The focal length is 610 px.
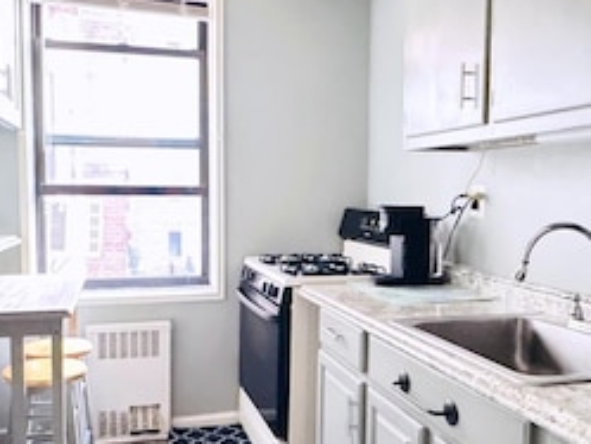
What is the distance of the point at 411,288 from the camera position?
242 centimetres

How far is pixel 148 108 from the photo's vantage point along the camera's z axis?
3432 mm

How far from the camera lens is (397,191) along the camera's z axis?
3.20 meters

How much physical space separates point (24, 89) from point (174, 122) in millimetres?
786

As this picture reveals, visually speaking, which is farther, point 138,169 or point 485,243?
point 138,169

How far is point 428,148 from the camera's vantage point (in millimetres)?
2257

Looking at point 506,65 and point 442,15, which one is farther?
point 442,15

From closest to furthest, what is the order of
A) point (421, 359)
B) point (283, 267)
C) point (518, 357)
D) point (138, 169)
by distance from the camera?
1. point (421, 359)
2. point (518, 357)
3. point (283, 267)
4. point (138, 169)

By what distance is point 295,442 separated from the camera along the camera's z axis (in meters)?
2.61

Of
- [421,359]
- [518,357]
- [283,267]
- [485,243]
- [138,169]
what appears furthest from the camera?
[138,169]

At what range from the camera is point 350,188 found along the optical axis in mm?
3522

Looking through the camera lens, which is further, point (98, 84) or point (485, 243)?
point (98, 84)

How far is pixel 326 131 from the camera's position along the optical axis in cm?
347

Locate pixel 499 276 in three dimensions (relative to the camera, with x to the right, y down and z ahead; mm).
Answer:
(771, 211, 2317)

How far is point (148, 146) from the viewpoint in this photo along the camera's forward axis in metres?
3.43

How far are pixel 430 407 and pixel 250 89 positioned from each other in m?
2.25

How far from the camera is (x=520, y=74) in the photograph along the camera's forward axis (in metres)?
1.69

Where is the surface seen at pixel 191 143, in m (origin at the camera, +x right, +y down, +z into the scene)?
(-0.60, -0.44, 3.49)

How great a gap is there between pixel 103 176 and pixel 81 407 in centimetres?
128

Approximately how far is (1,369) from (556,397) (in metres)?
2.76

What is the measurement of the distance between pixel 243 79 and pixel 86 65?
0.85 meters

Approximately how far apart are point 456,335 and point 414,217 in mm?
722

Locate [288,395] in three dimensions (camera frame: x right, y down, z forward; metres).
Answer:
(-0.03, 0.73, 2.54)
